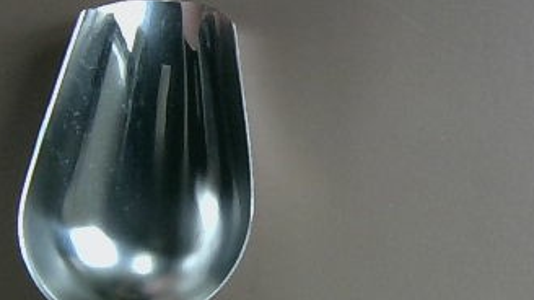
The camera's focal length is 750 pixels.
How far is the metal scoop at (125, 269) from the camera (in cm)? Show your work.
Physical size ≈ 8.5 cm
Edges: (20, 238), (212, 295)
Size in the image = √((212 − 20)² + (295 − 238)²) = 200 px
Distance from the camera = focal length × physical size ÷ size in the image = 750 × 8.5 ÷ 200 = 31.9 cm
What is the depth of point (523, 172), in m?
0.360
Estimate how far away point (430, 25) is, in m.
0.359
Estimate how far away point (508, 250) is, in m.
0.360
